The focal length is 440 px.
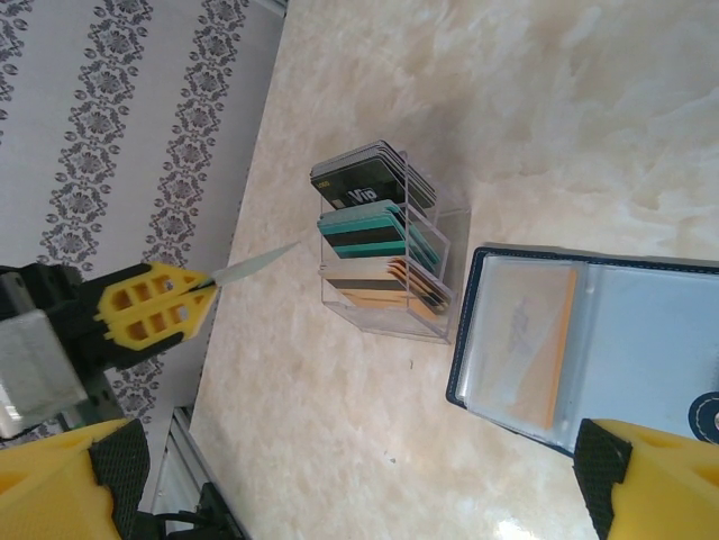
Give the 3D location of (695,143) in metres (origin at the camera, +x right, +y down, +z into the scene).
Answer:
(0.159, -0.062, 0.206)

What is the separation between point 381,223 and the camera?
289 mm

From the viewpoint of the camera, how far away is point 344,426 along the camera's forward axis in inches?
14.89

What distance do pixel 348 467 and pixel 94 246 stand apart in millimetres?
521

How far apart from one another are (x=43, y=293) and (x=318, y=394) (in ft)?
0.80

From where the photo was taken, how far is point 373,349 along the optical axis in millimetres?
367

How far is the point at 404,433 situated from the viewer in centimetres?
32.2

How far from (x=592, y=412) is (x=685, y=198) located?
0.11 metres

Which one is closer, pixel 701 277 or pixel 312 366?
pixel 701 277

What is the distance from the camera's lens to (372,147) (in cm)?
27.8

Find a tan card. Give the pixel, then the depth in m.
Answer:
(538, 339), 0.242 m

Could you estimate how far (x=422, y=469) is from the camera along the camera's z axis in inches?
11.91

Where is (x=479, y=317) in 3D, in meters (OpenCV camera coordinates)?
(0.075, 0.027, 0.276)

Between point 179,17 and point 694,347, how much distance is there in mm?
771

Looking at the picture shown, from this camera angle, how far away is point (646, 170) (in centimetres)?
22.2

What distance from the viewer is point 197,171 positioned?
72.0 cm

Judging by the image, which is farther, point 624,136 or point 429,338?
point 429,338

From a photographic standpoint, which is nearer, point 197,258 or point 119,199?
point 119,199
